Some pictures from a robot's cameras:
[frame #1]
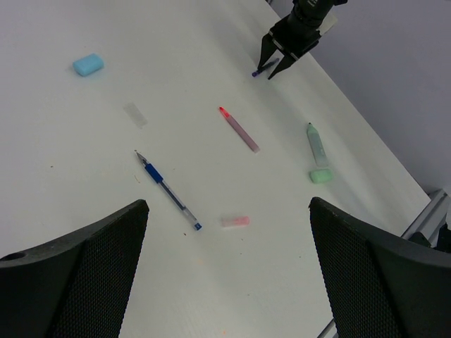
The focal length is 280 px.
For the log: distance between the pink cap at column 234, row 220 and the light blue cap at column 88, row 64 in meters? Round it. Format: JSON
{"result_m": 0.32}
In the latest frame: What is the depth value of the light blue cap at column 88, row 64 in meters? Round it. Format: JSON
{"result_m": 0.41}
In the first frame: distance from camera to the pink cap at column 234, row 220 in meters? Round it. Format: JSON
{"result_m": 0.40}
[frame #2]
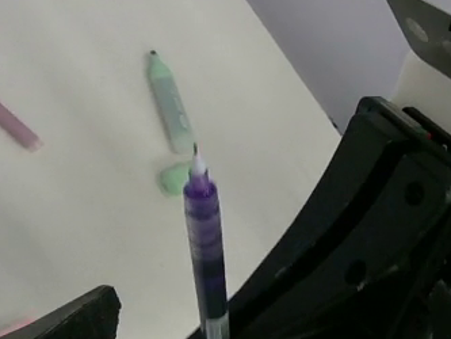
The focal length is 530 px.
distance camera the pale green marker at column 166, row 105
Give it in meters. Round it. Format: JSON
{"result_m": 0.51}
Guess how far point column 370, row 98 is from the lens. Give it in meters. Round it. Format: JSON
{"result_m": 0.20}
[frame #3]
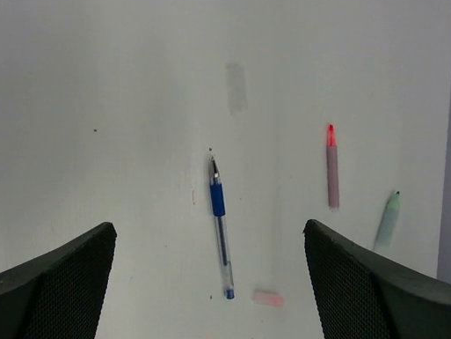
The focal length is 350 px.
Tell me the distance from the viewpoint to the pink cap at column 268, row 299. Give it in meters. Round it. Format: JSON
{"result_m": 0.37}
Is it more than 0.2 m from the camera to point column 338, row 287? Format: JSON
{"result": false}
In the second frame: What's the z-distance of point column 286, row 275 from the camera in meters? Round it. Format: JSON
{"result_m": 0.19}
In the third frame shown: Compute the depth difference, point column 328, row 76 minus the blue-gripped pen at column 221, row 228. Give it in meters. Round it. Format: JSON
{"result_m": 0.10}
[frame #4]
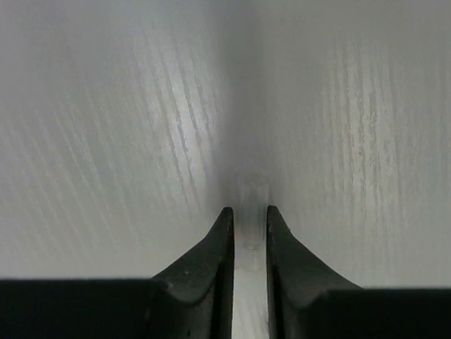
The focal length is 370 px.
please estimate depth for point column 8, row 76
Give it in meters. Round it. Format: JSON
{"result_m": 0.14}
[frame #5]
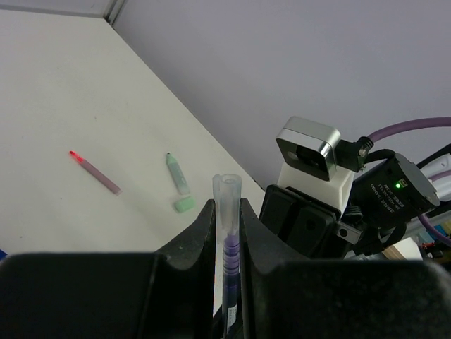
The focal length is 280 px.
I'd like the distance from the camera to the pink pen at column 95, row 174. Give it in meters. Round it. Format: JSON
{"result_m": 0.46}
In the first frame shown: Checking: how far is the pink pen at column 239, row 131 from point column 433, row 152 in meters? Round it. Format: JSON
{"result_m": 0.51}
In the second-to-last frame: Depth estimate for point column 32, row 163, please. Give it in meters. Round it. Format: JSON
{"result_m": 0.15}
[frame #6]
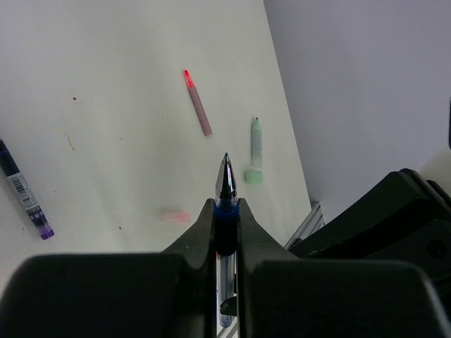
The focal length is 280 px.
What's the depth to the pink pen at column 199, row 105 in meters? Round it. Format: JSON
{"result_m": 0.42}
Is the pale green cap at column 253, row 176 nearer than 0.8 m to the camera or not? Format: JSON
{"result": true}
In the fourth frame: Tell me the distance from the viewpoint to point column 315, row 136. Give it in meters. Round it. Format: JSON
{"result_m": 0.13}
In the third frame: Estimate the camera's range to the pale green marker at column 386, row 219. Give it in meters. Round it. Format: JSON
{"result_m": 0.52}
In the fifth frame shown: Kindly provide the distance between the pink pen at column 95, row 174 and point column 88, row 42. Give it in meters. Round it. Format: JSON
{"result_m": 0.39}
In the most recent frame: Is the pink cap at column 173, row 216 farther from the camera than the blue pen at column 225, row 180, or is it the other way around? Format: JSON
{"result": "pink cap"}
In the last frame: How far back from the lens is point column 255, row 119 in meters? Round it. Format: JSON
{"result_m": 0.56}
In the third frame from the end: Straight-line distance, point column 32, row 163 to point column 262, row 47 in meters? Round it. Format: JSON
{"result_m": 0.10}
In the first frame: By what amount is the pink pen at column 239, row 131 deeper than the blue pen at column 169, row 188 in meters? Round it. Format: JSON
{"result_m": 0.10}
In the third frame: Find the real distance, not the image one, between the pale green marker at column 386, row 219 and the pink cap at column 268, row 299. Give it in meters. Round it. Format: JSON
{"result_m": 0.25}
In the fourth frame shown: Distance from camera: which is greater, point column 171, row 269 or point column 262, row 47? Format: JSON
{"result": "point column 262, row 47"}
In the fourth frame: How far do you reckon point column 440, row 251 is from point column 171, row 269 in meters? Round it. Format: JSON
{"result_m": 0.12}
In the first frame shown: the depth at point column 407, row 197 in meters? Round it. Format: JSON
{"result_m": 0.60}
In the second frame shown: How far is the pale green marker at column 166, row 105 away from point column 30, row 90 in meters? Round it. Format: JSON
{"result_m": 0.13}
